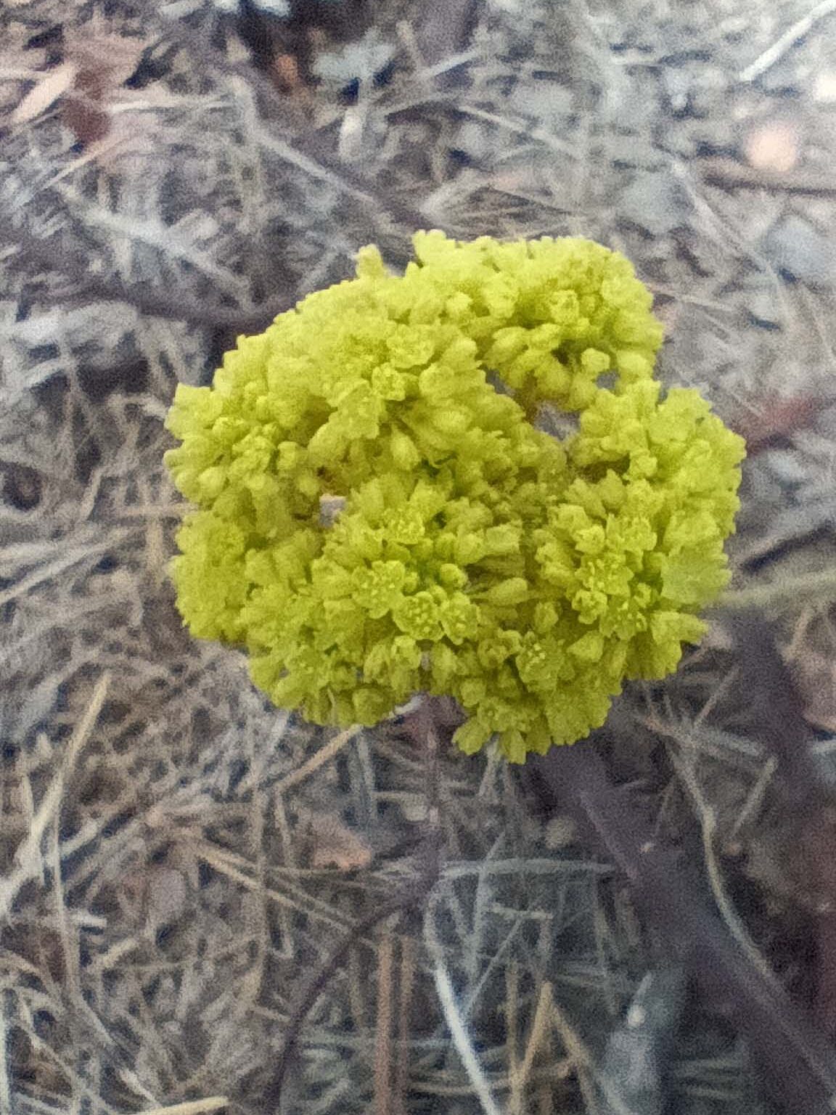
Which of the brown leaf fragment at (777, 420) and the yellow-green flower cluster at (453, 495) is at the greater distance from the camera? the brown leaf fragment
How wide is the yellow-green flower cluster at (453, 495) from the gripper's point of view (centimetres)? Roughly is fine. about 7cm
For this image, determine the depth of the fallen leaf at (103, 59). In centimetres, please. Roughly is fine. about 32cm
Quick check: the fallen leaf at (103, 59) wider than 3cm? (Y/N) N
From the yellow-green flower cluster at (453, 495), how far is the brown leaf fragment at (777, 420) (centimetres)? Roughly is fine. about 8cm
